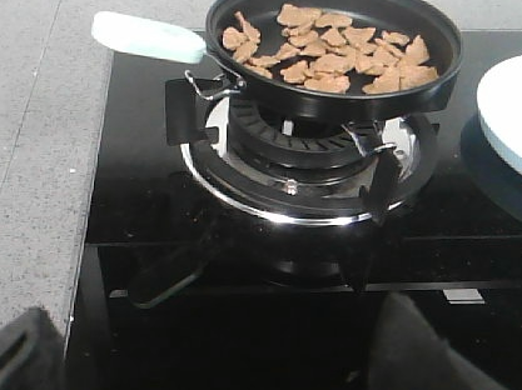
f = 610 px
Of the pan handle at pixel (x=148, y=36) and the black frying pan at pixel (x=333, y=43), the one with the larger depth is the black frying pan.
